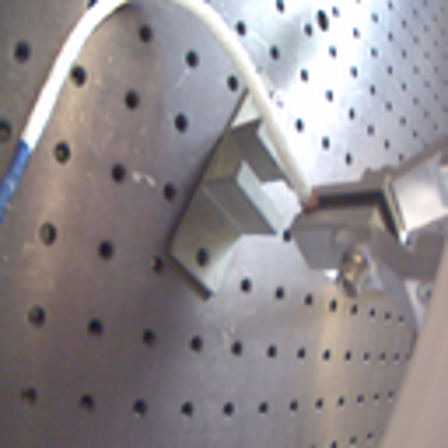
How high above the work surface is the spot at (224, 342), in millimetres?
Its height is 0 millimeters.
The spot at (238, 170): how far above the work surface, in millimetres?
Its height is 28 millimeters.
